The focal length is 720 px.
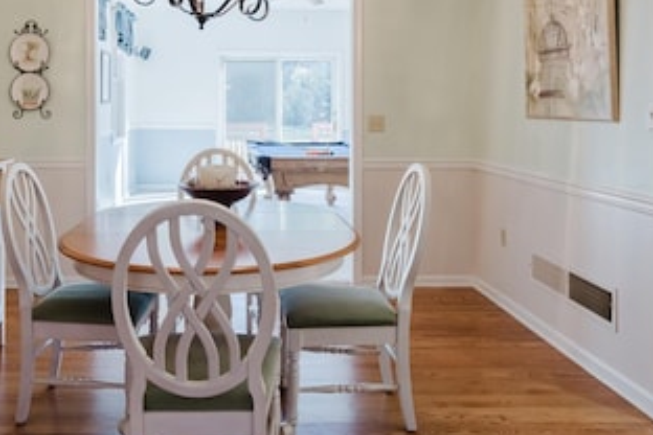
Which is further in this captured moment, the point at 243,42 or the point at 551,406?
the point at 243,42

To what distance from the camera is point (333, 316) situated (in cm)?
265

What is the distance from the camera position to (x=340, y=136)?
10179mm

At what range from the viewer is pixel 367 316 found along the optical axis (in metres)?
2.66

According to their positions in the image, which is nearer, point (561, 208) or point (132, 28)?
point (561, 208)

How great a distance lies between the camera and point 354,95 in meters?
4.85

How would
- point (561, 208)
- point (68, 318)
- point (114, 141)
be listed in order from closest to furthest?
point (68, 318) < point (561, 208) < point (114, 141)

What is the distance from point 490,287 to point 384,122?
128 centimetres

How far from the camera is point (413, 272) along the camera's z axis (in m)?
2.70

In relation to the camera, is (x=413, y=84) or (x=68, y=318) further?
(x=413, y=84)

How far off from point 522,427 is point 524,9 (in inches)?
91.8

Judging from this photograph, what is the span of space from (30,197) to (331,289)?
1.30 meters

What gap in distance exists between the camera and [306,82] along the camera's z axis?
10.2 meters

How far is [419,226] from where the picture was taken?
8.83 feet

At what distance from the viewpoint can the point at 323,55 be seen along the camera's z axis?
33.1 feet

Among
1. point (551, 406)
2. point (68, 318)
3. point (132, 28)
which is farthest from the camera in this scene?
point (132, 28)

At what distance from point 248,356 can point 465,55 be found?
137 inches

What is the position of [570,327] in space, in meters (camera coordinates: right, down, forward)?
(1.20, 0.53, 3.76)

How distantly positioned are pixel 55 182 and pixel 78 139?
0.33 meters

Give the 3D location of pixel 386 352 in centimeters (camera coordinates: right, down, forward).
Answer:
(24, 54, 306)

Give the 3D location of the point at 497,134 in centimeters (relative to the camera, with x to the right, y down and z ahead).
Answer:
(107, -53, 463)

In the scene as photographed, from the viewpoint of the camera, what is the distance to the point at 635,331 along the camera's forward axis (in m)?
3.19

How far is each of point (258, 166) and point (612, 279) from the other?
4.68 m
